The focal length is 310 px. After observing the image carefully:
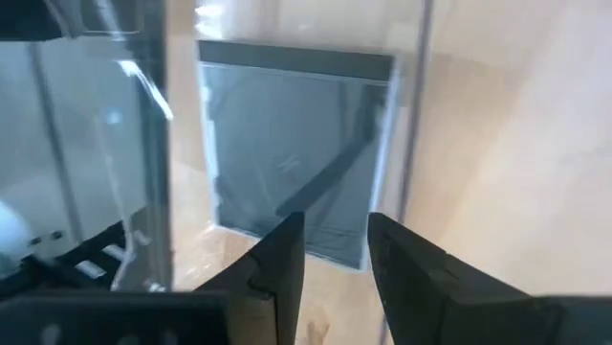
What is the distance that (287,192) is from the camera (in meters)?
0.220

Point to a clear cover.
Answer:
(286, 144)

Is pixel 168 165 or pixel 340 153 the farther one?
pixel 168 165

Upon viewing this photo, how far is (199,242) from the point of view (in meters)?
0.318

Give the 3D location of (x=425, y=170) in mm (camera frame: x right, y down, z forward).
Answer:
(74, 0, 191)

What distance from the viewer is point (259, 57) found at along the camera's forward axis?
0.615ft

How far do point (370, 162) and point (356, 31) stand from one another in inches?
2.97

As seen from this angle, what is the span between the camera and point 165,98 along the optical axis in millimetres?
253

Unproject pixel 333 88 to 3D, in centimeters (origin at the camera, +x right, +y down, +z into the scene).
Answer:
(1.6, -4.6, 17.7)

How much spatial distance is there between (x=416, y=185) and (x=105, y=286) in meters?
0.507

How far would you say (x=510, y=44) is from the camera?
149mm

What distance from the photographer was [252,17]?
19.5 cm

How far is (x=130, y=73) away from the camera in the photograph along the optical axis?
10.01 inches

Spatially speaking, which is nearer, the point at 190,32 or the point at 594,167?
the point at 594,167

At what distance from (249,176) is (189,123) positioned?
73mm

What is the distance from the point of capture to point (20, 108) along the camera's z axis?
1.578 m

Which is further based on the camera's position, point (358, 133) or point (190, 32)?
point (190, 32)

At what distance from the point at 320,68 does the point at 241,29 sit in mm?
66
